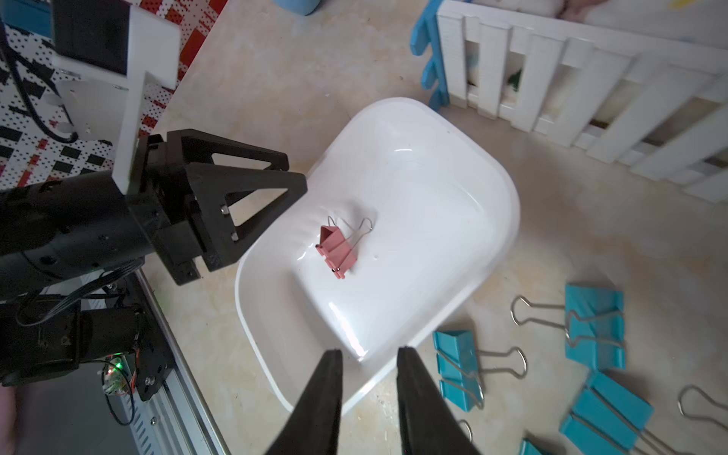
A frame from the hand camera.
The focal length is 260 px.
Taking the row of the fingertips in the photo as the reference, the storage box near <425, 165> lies above it.
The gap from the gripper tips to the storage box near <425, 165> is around 8 inches.
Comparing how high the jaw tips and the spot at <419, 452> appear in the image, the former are higher.
